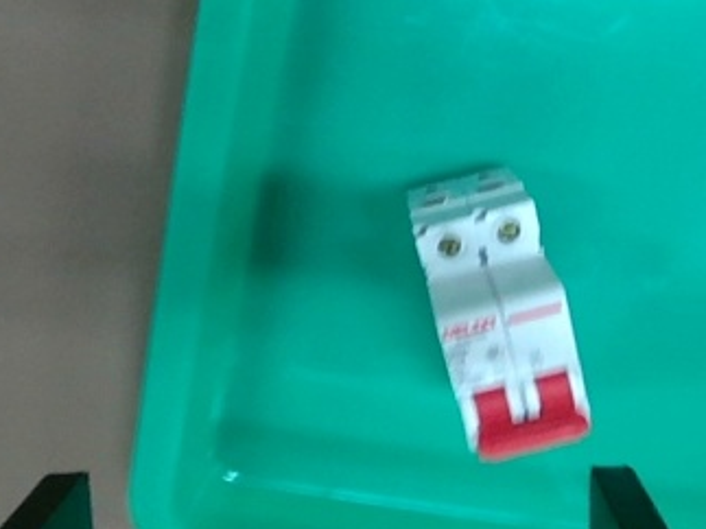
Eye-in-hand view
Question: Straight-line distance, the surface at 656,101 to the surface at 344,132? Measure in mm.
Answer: 103 mm.

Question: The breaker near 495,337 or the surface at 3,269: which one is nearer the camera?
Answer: The breaker near 495,337.

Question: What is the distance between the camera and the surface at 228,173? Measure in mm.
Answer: 256 mm.

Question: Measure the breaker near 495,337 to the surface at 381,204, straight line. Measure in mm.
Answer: 73 mm.

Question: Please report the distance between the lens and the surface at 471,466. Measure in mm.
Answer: 327 mm.

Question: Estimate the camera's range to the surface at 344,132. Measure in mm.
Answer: 273 mm.

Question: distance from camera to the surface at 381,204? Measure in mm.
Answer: 283 mm.

